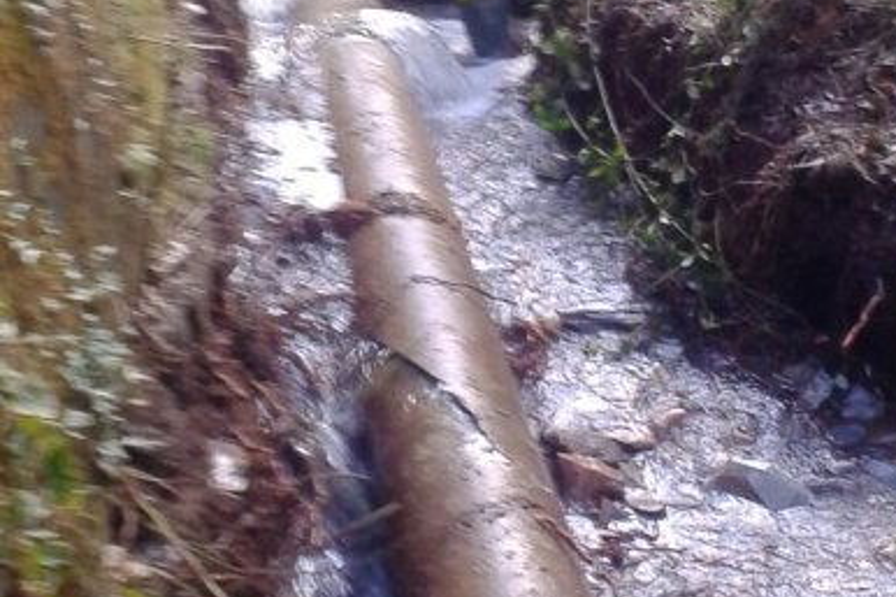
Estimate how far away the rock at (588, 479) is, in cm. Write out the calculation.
Edge pixels: (552, 471), (624, 486)
Physical size ≈ 20.7 cm
Apparent size = √((624 − 552)² + (486 − 471)²) = 74 px
Focal length ≈ 1980 px
Distance = focal length × physical size ÷ apparent size = 1980 × 20.7 ÷ 74 = 553.9 cm
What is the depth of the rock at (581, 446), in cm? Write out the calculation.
Edge pixels: (539, 436), (622, 451)
Physical size ≈ 24.6 cm
Apparent size = √((622 − 539)² + (451 − 436)²) = 84 px
Distance = focal length × physical size ÷ apparent size = 1980 × 24.6 ÷ 84 = 579.9 cm
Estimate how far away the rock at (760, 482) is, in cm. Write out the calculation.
Edge pixels: (716, 468), (811, 502)
Physical size ≈ 29.2 cm
Apparent size = √((811 − 716)² + (502 − 468)²) = 101 px
Distance = focal length × physical size ÷ apparent size = 1980 × 29.2 ÷ 101 = 572.4 cm
